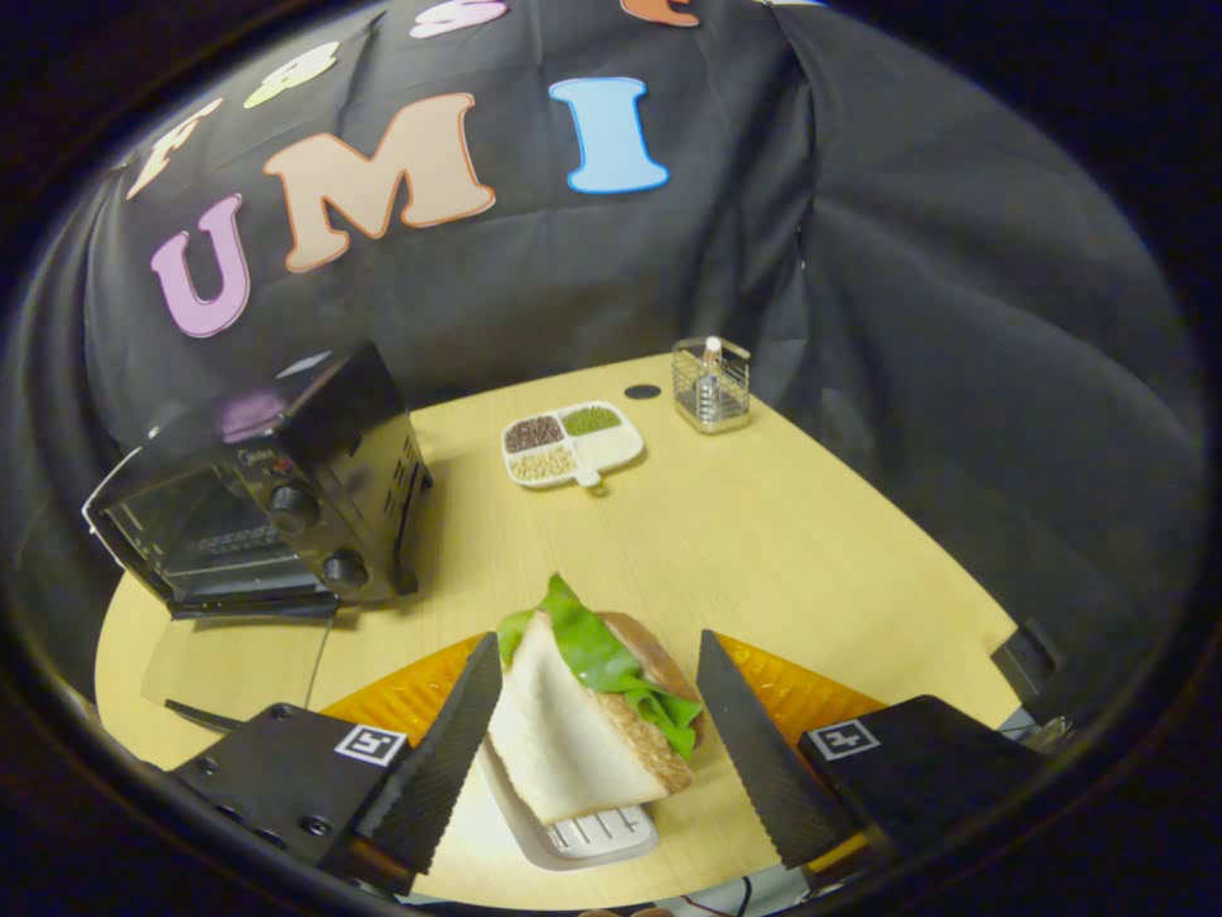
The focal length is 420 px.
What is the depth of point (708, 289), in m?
0.706
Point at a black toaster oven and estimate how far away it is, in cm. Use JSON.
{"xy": [273, 552], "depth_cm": 29.7}
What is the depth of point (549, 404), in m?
0.612
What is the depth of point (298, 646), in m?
0.256
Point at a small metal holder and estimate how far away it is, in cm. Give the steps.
Pixel: (714, 403)
Edges: (672, 385), (749, 385)
Span in pixels = 749 - 672 = 77 px
Real span ≈ 9.5 cm
Depth = focal length · real span / span in pixels = 420 · 9.5 / 77 = 51.8 cm
